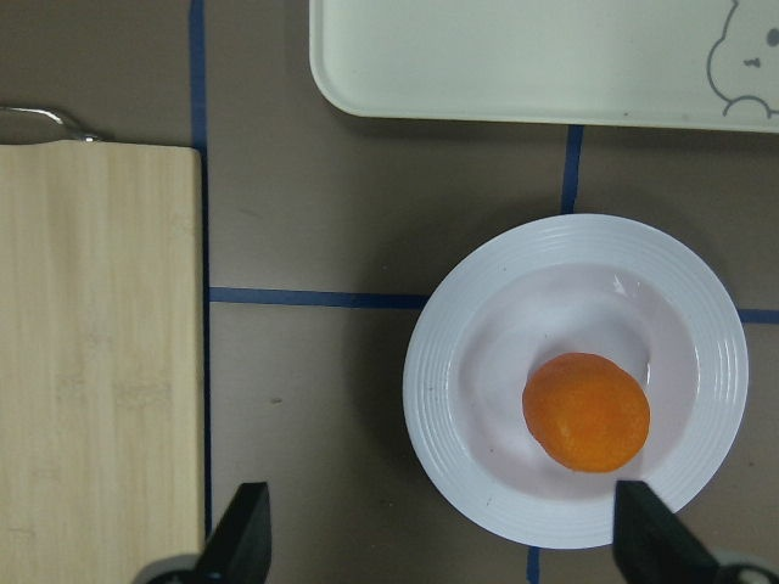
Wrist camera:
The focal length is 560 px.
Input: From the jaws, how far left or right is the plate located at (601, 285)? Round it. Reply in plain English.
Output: To be in line with the plate located at (601, 285), the fingertips should slide 12 cm right.
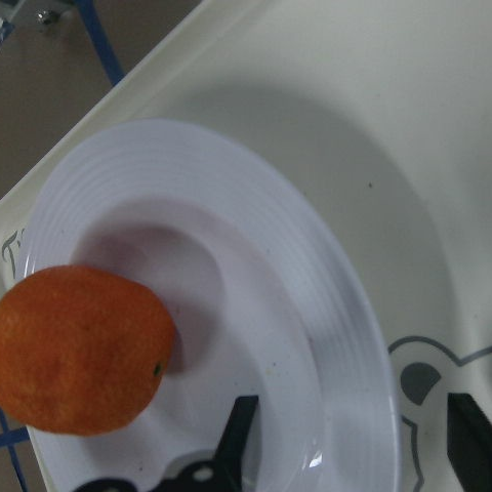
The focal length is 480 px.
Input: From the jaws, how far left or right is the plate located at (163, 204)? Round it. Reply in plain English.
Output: To be in line with the plate located at (163, 204), the fingertips should slide 8 cm left.
